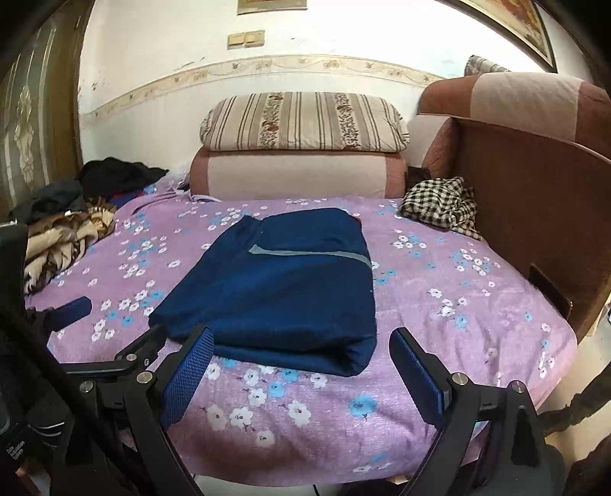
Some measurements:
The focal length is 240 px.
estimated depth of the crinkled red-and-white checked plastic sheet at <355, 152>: Not in frame.
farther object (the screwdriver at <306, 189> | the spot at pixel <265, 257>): No screwdriver visible.
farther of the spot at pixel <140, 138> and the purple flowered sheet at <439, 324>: The spot at pixel <140, 138>.
